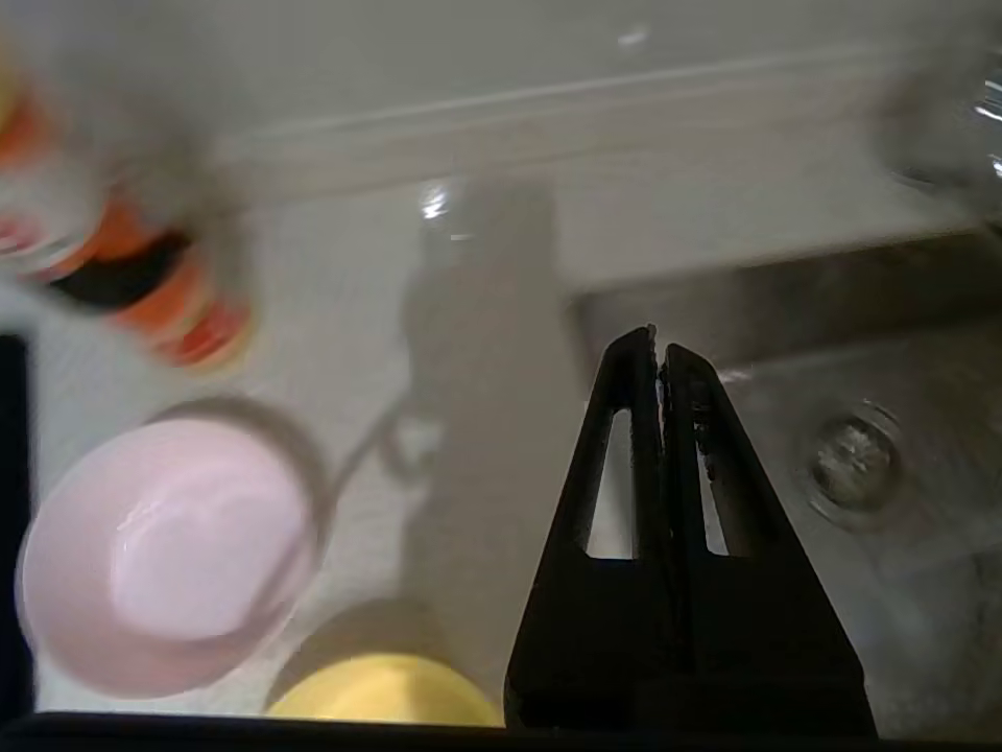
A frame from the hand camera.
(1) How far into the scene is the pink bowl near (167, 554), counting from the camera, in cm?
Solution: 32.5 cm
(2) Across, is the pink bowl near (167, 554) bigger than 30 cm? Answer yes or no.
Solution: No
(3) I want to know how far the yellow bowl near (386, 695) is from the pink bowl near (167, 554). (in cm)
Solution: 12.7 cm
